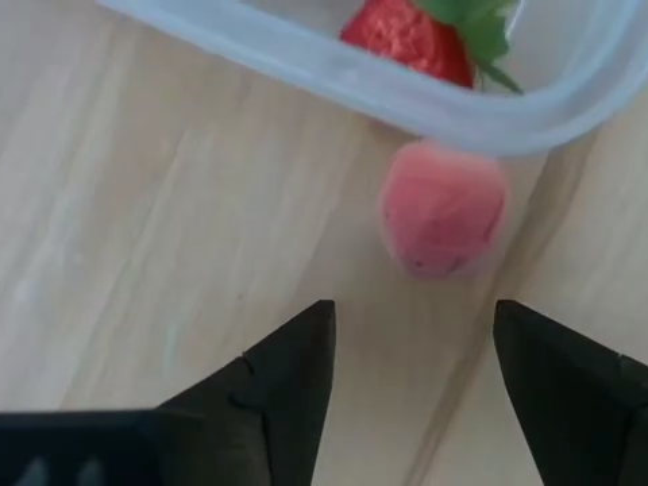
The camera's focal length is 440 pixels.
Operator: Ignoring horizontal offset, is the pink ball @ (454, 235) down or up from the strawberry @ (439, 35) in the frame?
Robot: down
Operator: which way would the strawberry @ (439, 35) have to go, left or right, to be in the middle of the frame horizontally?
Robot: left
Operator: Give the horizontal direction the pink ball @ (454, 235) has to move in to be centred in the image.
Robot: left
